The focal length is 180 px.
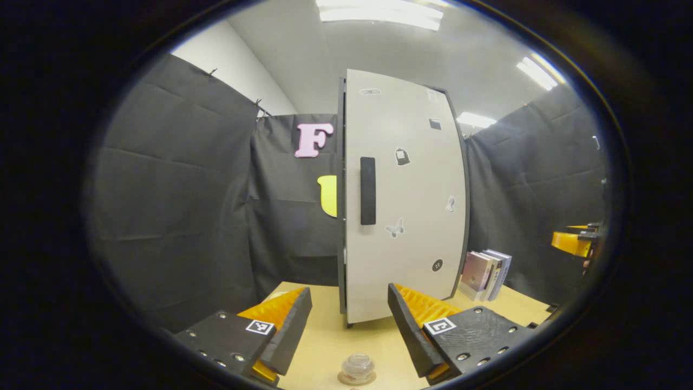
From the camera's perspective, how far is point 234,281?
0.756 metres

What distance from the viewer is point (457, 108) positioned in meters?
2.152

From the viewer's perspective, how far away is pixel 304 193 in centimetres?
116.3

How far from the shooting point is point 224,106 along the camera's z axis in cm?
81.8

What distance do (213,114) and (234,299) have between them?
1298mm

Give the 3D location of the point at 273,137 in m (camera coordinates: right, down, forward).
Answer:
(-0.597, -0.558, 1.268)

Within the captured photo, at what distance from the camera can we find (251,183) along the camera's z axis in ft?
3.589

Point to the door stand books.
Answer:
(483, 273)

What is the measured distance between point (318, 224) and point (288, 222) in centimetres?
19.3

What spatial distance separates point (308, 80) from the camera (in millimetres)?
2310

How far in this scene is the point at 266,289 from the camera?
0.955m

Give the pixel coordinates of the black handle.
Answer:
[368, 190]

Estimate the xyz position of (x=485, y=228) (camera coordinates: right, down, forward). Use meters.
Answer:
(1.087, 0.278, 0.997)

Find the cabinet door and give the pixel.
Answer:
(403, 201)

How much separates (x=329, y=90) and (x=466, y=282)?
11.376 feet

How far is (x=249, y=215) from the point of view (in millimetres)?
1027

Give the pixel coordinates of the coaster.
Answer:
[342,378]

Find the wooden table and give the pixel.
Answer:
(336, 336)

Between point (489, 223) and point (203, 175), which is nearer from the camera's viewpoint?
point (203, 175)

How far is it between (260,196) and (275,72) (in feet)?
8.399

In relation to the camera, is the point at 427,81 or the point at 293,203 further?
the point at 427,81

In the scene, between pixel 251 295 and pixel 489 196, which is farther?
pixel 489 196
